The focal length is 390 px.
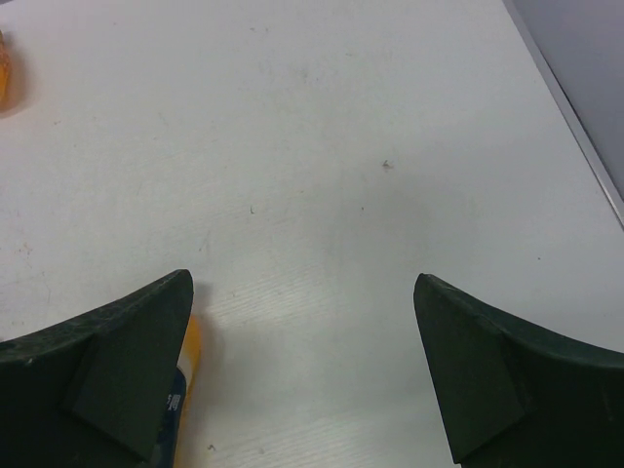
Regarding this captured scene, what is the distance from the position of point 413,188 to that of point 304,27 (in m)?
0.229

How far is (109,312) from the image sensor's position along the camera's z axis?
9.8cm

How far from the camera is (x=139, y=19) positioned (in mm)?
469

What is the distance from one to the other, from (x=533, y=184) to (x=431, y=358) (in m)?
0.305

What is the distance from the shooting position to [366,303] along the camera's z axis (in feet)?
1.171

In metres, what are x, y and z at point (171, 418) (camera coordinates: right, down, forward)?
(-0.113, 0.152, 0.311)

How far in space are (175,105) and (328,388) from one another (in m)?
0.342

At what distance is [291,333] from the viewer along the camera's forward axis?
1.176 feet

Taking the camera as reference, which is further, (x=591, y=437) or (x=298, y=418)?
(x=298, y=418)

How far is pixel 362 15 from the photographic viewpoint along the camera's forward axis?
434mm

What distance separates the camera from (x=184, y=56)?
44.9cm

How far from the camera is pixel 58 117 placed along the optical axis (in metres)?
0.449

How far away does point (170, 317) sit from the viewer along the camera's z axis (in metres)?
0.125

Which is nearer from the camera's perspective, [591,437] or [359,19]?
[591,437]

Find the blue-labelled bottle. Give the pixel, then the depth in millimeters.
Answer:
(186, 389), 325 millimeters

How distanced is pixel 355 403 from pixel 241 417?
0.104 meters

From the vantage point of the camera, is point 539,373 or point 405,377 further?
point 405,377

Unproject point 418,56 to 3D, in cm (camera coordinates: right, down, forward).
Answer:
(11.8, -19.1, 41.2)
